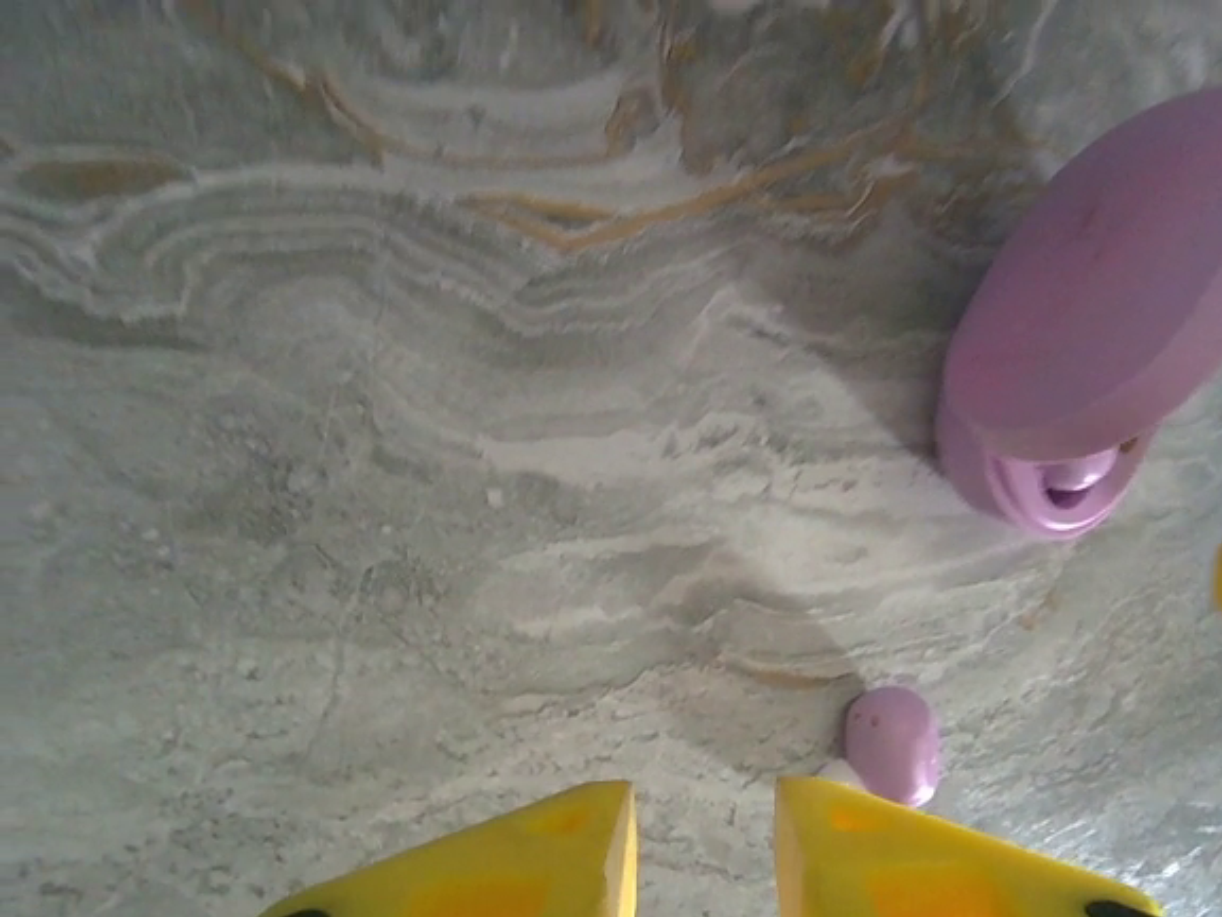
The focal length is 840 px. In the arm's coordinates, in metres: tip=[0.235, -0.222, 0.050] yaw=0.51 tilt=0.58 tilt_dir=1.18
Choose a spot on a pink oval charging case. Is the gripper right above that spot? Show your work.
Pink oval charging case: pixel (1119, 296)
Where the gripper would land: (588, 721)
Gap right in the picture ≈ 0.058 m
Gap up in the picture ≈ 0.060 m
Picture right, in the arm's axes = (cos(yaw), sin(yaw)) = (cos(0.51), sin(0.51)) = (0.873, 0.488)
Picture up, in the arm's axes = (-sin(yaw), cos(yaw)) = (-0.488, 0.873)
Move = gap right × picture right + gap up × picture up = 0.058 × (0.873, 0.488) + 0.060 × (-0.488, 0.873) = (0.021, 0.081) m
New position = tip + move = (0.235, -0.222) + (0.021, 0.081) = (0.256, -0.141) m
Distance to move = √(0.021² + 0.081²) = 0.084 m
Lined up (within 0.02 m)? 0.084 ≥ 0.02, so no
